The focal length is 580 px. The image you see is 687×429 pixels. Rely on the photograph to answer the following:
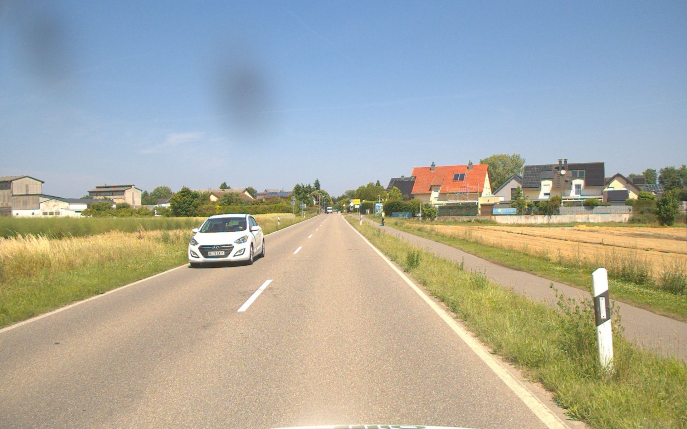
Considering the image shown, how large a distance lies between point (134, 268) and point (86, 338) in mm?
7749

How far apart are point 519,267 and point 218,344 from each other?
50.4 feet

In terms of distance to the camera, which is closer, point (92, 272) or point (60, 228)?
point (92, 272)

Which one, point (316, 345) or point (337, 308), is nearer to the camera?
point (316, 345)

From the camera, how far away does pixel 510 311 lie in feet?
26.5

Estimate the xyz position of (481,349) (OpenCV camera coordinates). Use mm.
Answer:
(1480, 1472, 6439)

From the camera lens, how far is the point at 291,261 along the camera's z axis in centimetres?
1728

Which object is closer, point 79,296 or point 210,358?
point 210,358

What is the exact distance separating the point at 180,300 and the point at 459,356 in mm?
5763

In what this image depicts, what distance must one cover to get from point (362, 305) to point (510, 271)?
1058cm

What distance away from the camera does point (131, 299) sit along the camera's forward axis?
34.2 ft

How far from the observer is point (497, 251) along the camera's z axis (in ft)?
83.7

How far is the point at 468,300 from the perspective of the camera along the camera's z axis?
8682 mm

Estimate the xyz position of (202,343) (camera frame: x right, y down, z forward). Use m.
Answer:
(-1.69, 1.45, 6.66)

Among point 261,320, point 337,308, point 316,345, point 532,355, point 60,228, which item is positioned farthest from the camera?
point 60,228

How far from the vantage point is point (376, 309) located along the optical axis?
8.90 meters

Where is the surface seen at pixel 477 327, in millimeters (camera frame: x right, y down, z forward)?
(1654, 1426, 7424)

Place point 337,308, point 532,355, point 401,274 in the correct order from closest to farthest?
point 532,355 < point 337,308 < point 401,274

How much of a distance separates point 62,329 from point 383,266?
30.4ft

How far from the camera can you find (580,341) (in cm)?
562

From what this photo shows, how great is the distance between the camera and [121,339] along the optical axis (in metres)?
7.01

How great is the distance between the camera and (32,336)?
752cm

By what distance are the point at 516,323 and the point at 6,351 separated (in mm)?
6053
